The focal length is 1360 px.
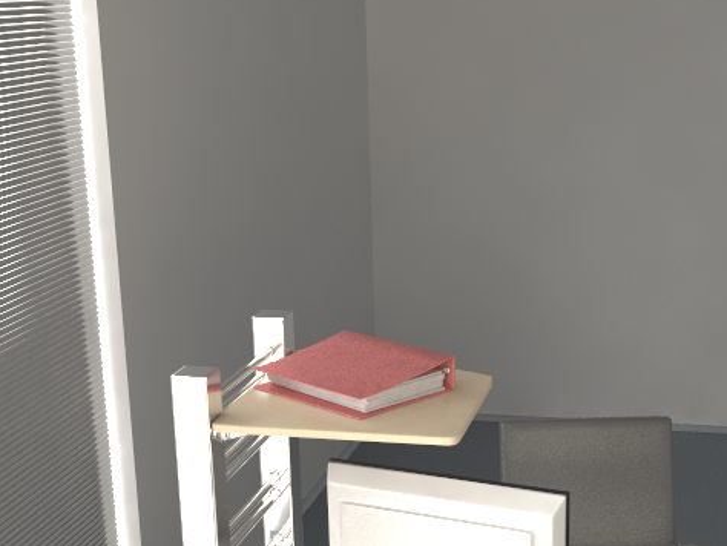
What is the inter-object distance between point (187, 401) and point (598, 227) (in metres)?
4.61

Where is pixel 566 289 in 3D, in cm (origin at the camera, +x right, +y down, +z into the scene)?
(104, 9, 698)

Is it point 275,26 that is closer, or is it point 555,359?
point 275,26

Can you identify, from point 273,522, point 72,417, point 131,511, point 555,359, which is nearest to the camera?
point 273,522

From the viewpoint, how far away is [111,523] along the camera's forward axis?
4282mm

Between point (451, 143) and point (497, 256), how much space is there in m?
0.63

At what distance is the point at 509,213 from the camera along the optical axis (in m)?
6.98

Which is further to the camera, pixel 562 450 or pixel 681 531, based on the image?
pixel 681 531

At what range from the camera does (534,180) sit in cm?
691

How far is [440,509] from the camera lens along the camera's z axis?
8.78ft

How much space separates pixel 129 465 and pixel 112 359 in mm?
350

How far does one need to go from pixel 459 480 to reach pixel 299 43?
3.53 m

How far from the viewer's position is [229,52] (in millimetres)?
5069

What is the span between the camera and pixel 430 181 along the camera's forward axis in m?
7.05

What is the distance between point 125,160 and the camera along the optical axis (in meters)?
4.20

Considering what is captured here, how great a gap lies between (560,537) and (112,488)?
2078 mm

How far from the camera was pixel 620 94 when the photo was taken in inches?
265

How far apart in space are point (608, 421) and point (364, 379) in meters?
1.41

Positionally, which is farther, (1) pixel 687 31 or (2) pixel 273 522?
(1) pixel 687 31

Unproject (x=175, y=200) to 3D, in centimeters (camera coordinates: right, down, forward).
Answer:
(-63, -24, 459)

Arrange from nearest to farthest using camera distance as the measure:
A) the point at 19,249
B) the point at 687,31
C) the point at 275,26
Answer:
the point at 19,249 < the point at 275,26 < the point at 687,31

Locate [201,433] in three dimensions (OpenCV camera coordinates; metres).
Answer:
(-0.31, 0.30, 2.56)

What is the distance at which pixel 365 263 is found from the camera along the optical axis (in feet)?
23.2
